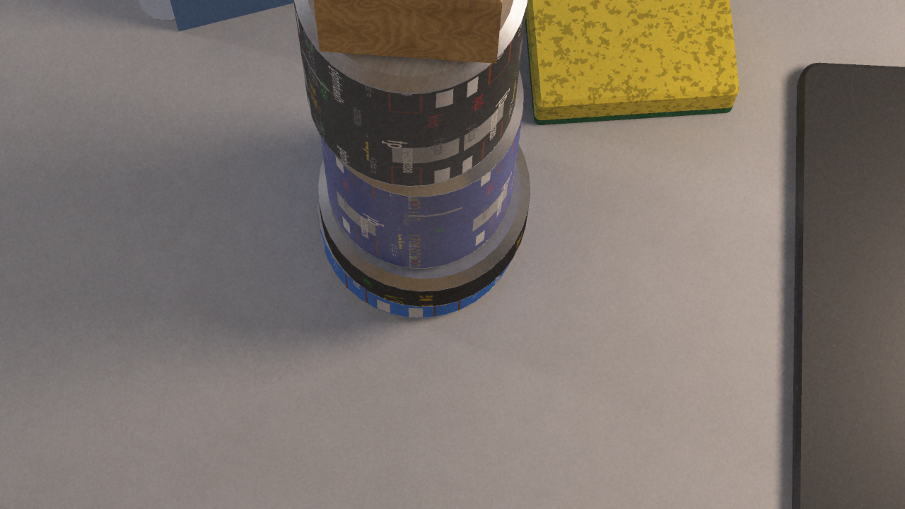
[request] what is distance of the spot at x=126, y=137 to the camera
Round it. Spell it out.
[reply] one hundred three centimetres
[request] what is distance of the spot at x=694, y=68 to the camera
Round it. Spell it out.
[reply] one hundred two centimetres
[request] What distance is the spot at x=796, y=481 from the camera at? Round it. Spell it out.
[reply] ninety-nine centimetres
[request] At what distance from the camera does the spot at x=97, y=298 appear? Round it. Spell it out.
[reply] one hundred two centimetres
